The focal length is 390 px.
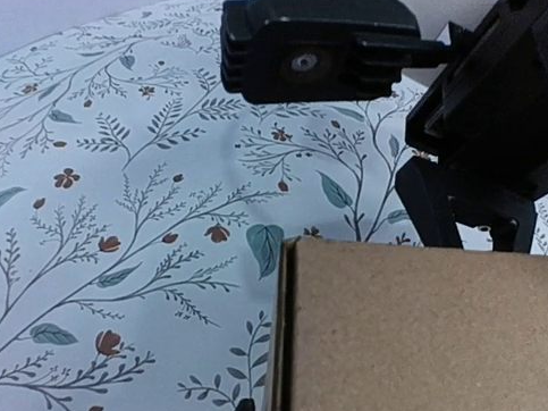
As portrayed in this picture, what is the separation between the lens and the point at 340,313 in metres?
0.061

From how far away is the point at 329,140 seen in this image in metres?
0.265

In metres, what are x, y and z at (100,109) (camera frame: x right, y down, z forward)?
(-0.127, -0.070, 0.258)

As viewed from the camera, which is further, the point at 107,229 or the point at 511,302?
the point at 107,229

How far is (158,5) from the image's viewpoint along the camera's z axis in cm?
43.4

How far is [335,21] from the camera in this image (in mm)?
87

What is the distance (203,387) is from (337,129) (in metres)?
0.201

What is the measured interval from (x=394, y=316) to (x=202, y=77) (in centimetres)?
28.4

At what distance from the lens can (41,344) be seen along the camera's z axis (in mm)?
138

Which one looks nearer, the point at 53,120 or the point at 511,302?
the point at 511,302

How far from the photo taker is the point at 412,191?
0.143 m

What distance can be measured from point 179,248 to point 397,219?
12.5 cm

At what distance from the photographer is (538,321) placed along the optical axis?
59 mm

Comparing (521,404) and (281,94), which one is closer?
(521,404)

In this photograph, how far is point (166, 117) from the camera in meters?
0.259

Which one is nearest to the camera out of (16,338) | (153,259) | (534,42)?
(534,42)

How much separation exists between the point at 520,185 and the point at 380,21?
101 mm

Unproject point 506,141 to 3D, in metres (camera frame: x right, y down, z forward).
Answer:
(0.086, -0.024, 0.125)

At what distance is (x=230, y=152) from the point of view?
0.241 meters

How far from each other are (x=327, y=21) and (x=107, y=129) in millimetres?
199

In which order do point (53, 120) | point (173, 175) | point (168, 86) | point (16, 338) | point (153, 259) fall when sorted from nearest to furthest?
point (16, 338) → point (153, 259) → point (173, 175) → point (53, 120) → point (168, 86)

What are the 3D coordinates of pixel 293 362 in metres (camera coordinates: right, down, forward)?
(0.003, 0.023, 0.054)

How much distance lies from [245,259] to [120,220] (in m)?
0.069
